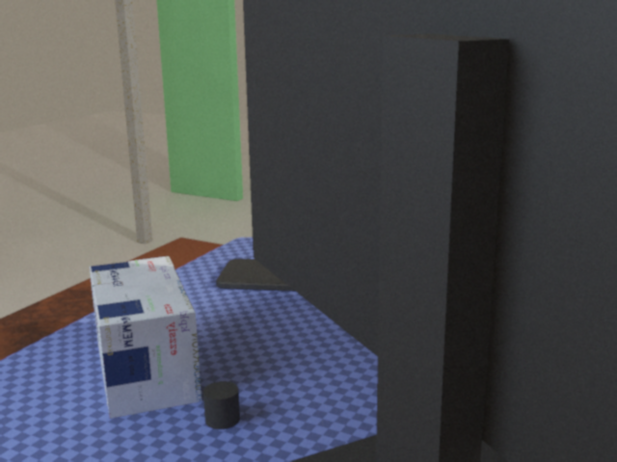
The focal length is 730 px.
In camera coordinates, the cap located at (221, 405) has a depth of 518 mm.
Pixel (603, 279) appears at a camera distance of 266 mm.
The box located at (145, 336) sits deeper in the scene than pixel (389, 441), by 153 mm.
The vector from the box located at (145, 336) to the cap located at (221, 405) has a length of 75 mm.
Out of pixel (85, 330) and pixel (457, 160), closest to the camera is pixel (457, 160).
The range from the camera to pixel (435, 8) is 332 mm.
